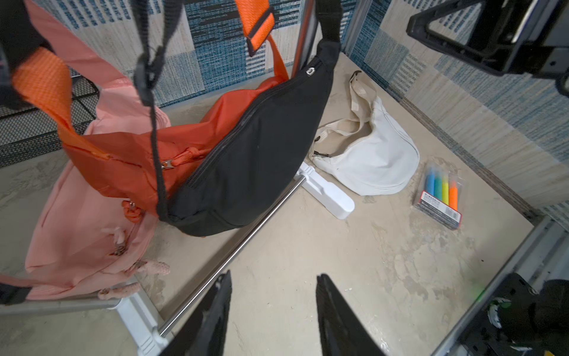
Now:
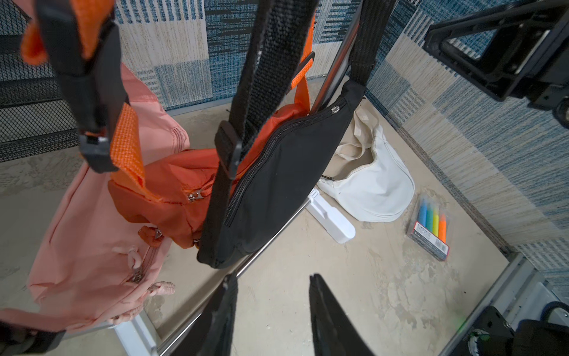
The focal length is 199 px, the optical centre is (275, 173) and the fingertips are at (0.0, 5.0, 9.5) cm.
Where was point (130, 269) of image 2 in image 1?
[114, 244]
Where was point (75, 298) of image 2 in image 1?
[57, 268]
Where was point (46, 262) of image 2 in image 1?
[40, 245]
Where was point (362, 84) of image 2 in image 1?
[337, 41]
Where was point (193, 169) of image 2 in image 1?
[164, 141]
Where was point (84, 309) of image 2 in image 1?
[63, 277]
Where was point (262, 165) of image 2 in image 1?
[237, 136]
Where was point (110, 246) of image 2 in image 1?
[100, 229]
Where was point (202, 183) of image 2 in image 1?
[174, 154]
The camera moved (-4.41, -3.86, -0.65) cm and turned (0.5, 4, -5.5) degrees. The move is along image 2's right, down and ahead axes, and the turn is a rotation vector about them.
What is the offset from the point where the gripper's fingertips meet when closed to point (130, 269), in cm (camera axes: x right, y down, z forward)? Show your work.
Same point in image 1: (114, 244)
Lens distortion: small
With the camera's turn undone = (114, 244) rotated by (-0.5, -4, 5.5) degrees = (82, 233)
Shift in x = 82 - 130 = -48 px
Pixels from centre = 82 - 275 = -193 px
Depth = (focal length · move right - pixels from centre · move ahead) / shift = (199 · (-4.41) - (-193) · (-0.65)) / (-48) = (-877.59 - 125.45) / (-48) = -1003.04 / (-48) = 20.9 cm
Right of the camera ≈ -15.2 cm
Down from the camera ≈ 9.4 cm
Offset = (right, down, depth) - fingertips = (-15.2, 9.4, 20.9) - (0.0, 5.0, 9.5) = (-15.2, 4.4, 11.4) cm
Is that point where the fingertips would close? no
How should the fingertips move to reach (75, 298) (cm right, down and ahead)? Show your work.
Same point in image 1: (57, 268)
Lens distortion: small
With the camera's turn undone = (57, 268) rotated by (-0.5, -4, 5.5) degrees = (14, 255)
Shift in x = 14 - 75 = -61 px
Pixels from centre = 14 - 275 = -261 px
Depth = (focal length · move right - pixels from centre · move ahead) / shift = (199 · (-4.41) - (-261) · (-0.65)) / (-61) = (-877.59 - 169.65) / (-61) = -1047.24 / (-61) = 17.2 cm
Right of the camera ≈ -17.3 cm
Down from the camera ≈ 10.2 cm
Offset = (right, down, depth) - fingertips = (-17.3, 10.2, 17.2) - (0.0, 5.0, 9.5) = (-17.3, 5.2, 7.7) cm
Is that point where the fingertips would close? no
